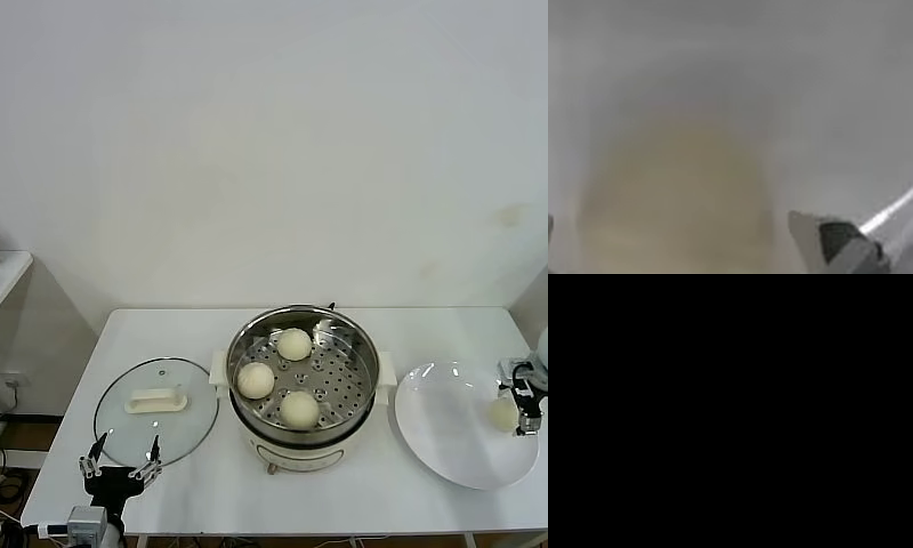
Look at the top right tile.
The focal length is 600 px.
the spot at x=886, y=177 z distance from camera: 0.28 m.
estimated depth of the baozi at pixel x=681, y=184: 0.26 m.
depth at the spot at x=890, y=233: 0.29 m.
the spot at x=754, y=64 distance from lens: 0.25 m.
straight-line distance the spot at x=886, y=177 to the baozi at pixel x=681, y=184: 0.09 m.
